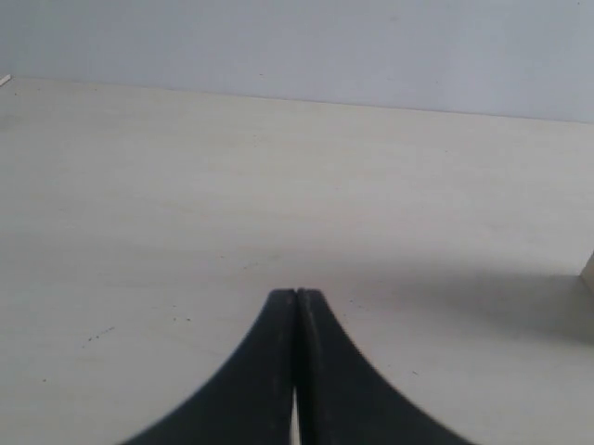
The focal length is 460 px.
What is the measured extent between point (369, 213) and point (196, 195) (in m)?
0.17

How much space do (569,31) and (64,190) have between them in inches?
25.45

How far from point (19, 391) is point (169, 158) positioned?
284 millimetres

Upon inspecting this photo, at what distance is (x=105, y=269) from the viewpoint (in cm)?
36.6

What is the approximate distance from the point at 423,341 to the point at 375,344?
3.7 centimetres

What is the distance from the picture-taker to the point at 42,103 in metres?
0.59

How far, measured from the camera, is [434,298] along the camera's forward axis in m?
0.37

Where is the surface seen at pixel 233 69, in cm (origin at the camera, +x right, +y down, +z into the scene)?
(-8.7, -18.5, 64.2)

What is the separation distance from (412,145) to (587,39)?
28.2 centimetres

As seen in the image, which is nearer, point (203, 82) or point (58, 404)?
point (58, 404)

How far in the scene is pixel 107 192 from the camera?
0.45 meters

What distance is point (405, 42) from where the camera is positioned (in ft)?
2.03

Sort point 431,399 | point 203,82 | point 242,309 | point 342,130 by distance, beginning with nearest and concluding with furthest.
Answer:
point 431,399 < point 242,309 < point 342,130 < point 203,82

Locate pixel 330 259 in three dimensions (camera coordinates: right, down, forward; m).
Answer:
(0.031, 0.050, 0.398)

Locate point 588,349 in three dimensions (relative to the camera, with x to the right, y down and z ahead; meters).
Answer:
(0.218, 0.110, 0.343)

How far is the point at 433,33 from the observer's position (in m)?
0.61

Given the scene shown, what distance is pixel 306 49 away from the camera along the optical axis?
0.62 m

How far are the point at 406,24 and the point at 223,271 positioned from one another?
1.388ft

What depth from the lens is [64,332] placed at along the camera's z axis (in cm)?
31.6

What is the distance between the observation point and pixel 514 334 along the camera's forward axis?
349mm

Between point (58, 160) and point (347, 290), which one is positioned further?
point (58, 160)

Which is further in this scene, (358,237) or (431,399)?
(358,237)

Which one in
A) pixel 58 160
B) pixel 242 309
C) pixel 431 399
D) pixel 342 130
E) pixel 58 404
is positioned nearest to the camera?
pixel 58 404
